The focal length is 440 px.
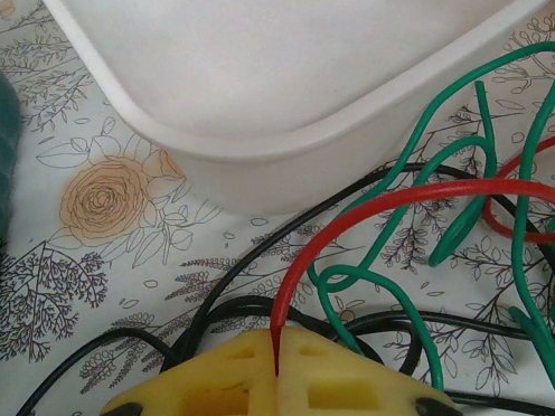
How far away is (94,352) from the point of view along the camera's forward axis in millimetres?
156

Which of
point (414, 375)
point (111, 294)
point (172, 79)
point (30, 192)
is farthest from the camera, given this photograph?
point (172, 79)

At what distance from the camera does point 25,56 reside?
0.760ft

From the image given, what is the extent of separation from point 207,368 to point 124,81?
0.178 metres

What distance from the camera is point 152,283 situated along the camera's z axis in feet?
0.543

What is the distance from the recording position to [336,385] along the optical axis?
0.073 meters

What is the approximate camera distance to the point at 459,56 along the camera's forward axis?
11.9 centimetres

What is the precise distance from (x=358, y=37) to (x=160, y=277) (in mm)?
145

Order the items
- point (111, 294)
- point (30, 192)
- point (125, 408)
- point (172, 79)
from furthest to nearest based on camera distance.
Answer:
point (172, 79) > point (30, 192) > point (111, 294) > point (125, 408)

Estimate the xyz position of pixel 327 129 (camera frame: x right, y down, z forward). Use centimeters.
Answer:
(1.3, -2.0, 11.1)

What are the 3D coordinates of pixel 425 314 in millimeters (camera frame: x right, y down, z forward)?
(50, 36, 149)

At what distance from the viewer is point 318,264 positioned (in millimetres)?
162

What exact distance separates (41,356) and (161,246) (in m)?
0.057

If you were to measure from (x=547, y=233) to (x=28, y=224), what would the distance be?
0.203 meters

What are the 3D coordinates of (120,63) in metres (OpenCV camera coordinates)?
(-0.081, -0.075, 0.220)

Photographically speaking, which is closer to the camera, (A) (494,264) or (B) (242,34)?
(A) (494,264)

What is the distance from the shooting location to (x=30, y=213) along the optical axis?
7.31 inches

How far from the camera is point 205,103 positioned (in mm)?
202

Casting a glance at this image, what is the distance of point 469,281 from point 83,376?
0.457ft

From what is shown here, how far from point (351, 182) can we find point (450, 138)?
0.049 metres

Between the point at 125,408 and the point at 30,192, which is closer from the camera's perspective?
the point at 125,408

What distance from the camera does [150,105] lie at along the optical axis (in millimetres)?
205

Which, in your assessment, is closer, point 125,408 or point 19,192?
point 125,408
